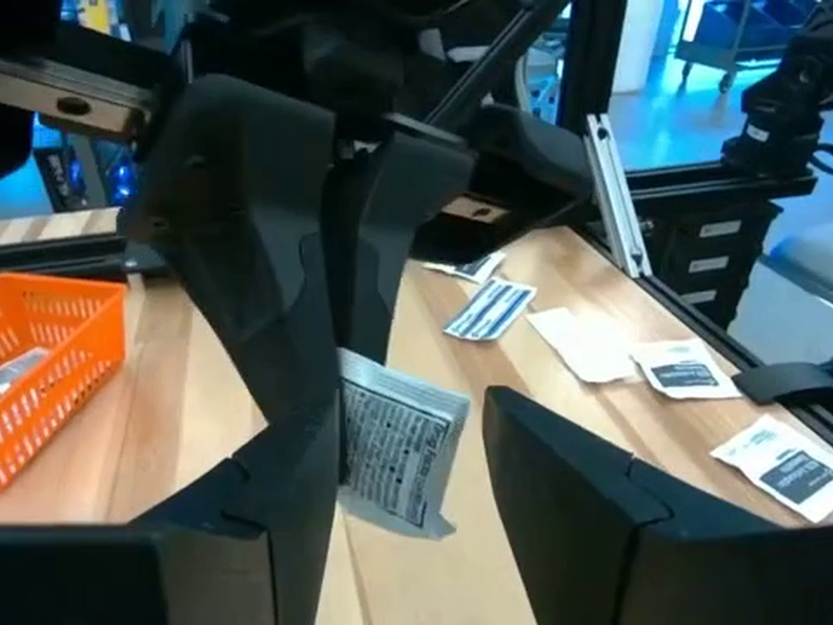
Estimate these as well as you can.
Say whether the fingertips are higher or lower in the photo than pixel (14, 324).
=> Lower
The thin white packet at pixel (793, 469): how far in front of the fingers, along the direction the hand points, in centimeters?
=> 16.3
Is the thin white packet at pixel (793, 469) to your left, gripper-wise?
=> No
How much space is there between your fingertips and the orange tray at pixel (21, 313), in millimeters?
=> 420
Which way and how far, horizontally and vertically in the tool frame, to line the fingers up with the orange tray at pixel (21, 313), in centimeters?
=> left 27.4, then down 8.8
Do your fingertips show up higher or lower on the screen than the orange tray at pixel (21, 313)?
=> Lower
